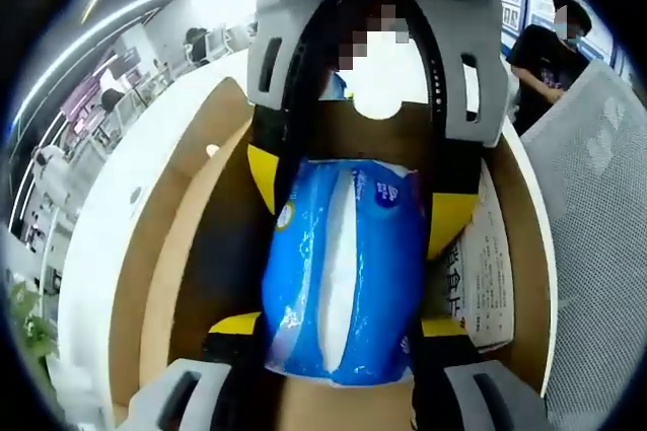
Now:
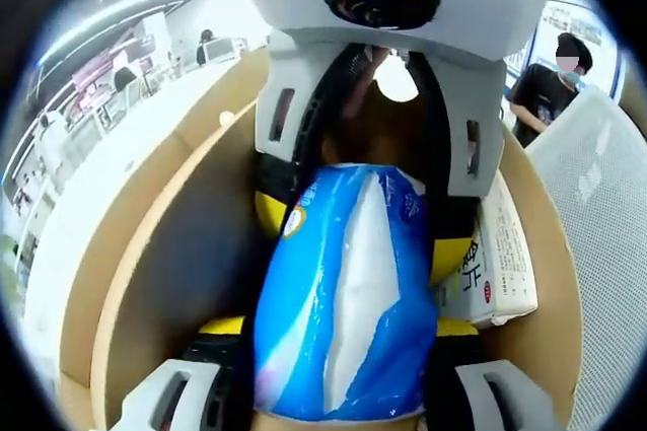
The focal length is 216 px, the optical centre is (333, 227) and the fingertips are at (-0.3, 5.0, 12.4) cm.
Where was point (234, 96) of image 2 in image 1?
[218, 127]
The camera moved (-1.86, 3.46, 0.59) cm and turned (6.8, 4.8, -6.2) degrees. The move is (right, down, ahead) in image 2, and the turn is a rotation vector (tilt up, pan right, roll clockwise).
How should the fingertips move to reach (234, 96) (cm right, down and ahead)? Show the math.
Match in image 1: (218, 127)
Lens distortion: too large to triangulate
Depth ≈ 14.6 cm
Right of the camera ≈ -8.5 cm
Down from the camera ≈ -11.3 cm
Offset = (right, down, depth) − fingertips = (-8.5, -11.3, 14.6) − (-0.3, 5.0, 12.4) = (-8.2, -16.3, 2.2) cm
Would closing now pinch that exact spot? no
